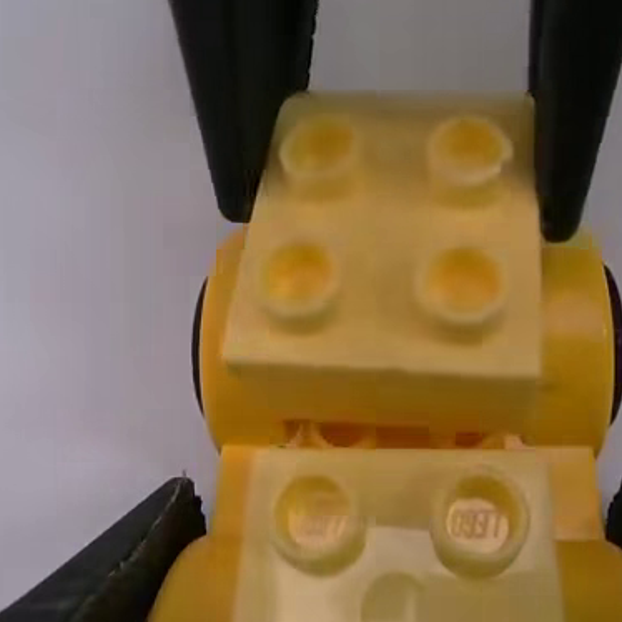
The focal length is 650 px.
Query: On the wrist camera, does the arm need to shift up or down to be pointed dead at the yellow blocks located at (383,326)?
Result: Up.
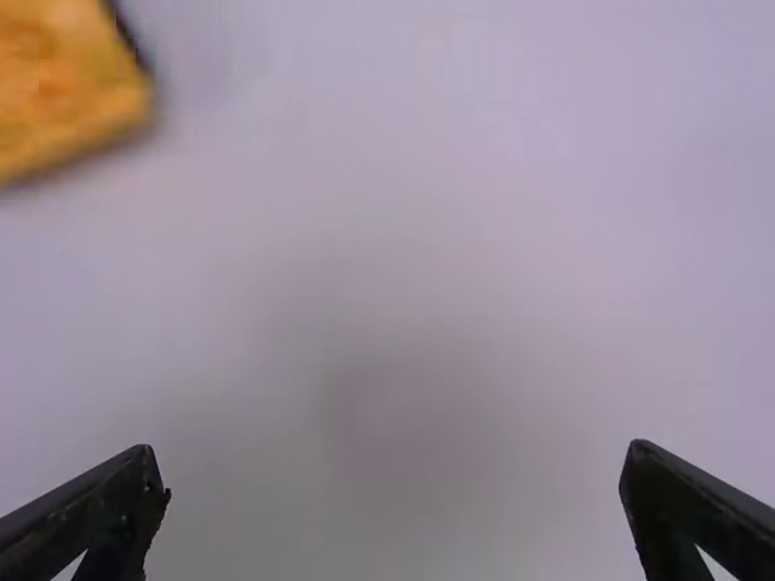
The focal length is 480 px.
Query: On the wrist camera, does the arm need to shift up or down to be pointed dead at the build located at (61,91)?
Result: Up.
